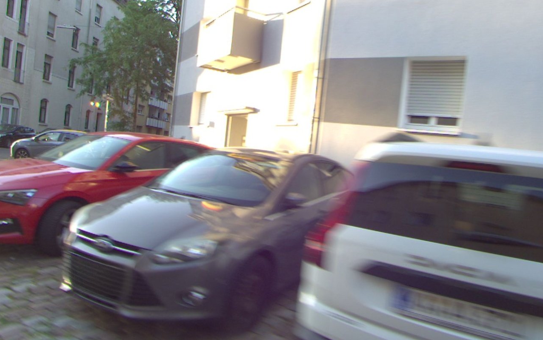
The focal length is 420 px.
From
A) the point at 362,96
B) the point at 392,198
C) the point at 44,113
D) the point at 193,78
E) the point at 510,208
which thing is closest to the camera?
the point at 510,208

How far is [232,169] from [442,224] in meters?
2.11

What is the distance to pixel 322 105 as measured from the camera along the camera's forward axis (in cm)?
893

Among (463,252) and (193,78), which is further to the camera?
(193,78)

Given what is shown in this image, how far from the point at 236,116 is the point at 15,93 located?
2623 cm

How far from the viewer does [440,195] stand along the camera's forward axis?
2.01 meters

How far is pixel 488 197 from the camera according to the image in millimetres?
1922

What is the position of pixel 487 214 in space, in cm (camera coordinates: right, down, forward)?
(95, 19, 183)

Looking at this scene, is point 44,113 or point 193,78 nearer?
point 193,78

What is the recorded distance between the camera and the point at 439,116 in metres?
7.97

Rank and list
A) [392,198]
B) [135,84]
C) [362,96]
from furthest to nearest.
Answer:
[135,84] > [362,96] > [392,198]

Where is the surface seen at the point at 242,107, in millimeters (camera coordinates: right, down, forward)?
(-869, -1814, 12628)

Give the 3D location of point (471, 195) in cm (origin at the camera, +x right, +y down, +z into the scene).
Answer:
(93, 11, 194)

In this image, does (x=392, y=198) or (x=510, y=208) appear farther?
(x=392, y=198)

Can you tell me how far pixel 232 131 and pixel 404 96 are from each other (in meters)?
6.73

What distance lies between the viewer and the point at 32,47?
33.0 m

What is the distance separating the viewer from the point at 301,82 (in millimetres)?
9710

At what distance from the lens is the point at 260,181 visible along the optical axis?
6.08m

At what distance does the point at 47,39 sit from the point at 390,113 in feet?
116

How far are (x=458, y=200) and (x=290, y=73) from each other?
29.5ft

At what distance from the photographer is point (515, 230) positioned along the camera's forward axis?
74.2 inches

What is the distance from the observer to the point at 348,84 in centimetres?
861

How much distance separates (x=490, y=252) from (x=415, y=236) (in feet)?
1.86
